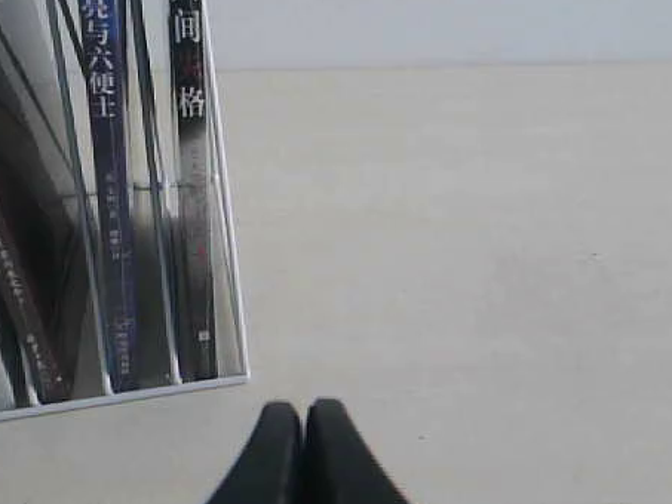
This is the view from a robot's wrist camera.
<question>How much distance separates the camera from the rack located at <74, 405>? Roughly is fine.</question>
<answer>34cm.</answer>
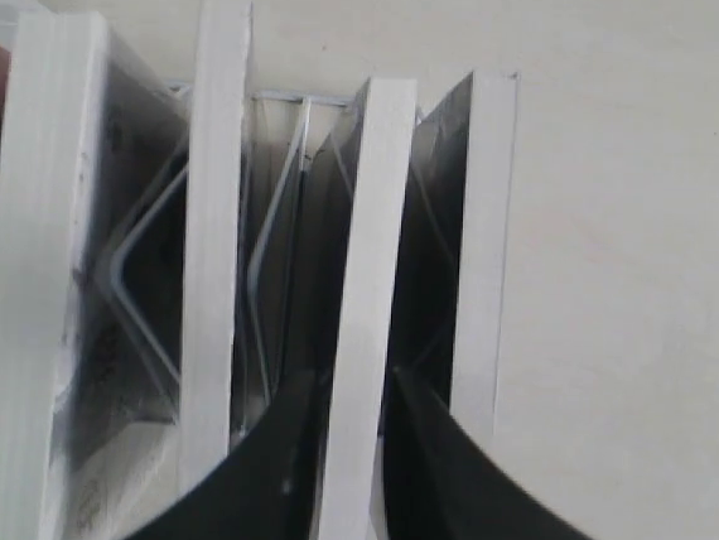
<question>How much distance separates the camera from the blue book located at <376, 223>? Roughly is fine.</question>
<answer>14cm.</answer>
